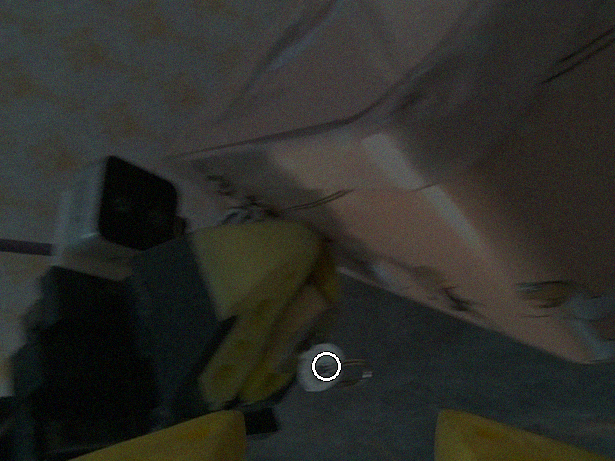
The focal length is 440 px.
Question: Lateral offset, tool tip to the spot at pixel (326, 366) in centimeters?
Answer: left by 0.4

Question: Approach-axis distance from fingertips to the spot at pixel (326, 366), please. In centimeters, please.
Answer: 4.2

